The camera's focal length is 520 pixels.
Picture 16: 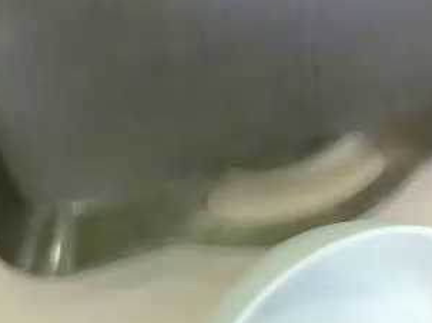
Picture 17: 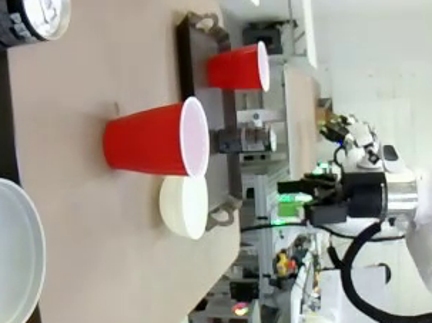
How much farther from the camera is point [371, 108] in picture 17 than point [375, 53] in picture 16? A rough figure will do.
483 centimeters
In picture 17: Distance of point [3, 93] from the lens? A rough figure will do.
Approximately 39 centimeters
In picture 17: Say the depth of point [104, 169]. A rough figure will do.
Approximately 62 centimeters
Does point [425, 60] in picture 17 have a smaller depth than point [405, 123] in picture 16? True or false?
False
